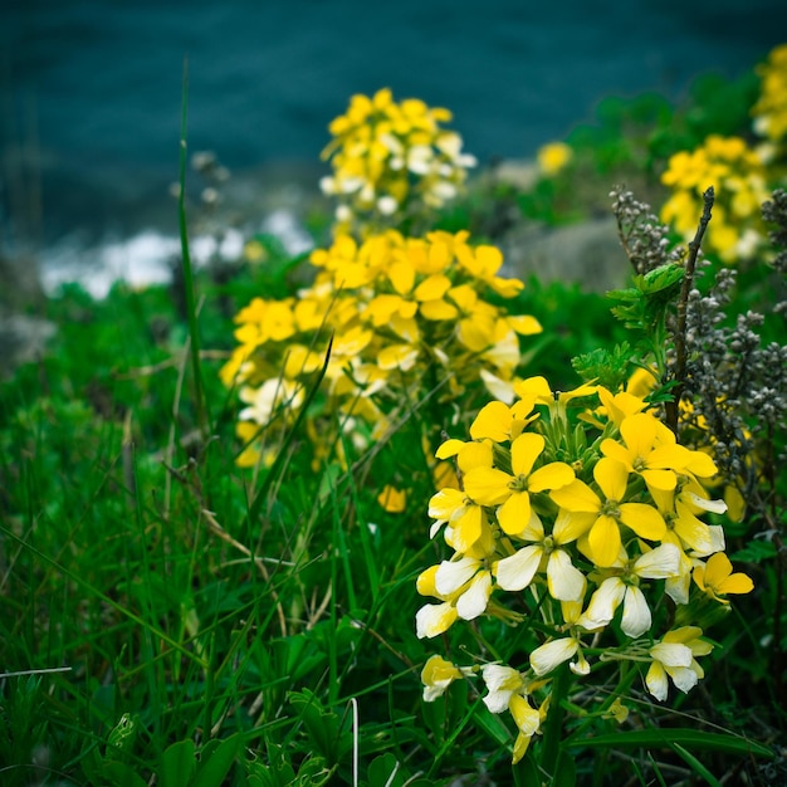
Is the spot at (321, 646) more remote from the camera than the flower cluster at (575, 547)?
yes
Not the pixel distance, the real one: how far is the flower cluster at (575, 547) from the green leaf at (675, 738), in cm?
Roughly 5.4 centimetres in a straight line.
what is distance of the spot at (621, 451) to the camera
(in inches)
It's 11.1 inches away.
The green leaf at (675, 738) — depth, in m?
0.303 metres.
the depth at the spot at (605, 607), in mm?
Around 281 millimetres.
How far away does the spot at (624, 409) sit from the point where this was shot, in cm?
The camera is 29.2 centimetres from the spot at (624, 409).
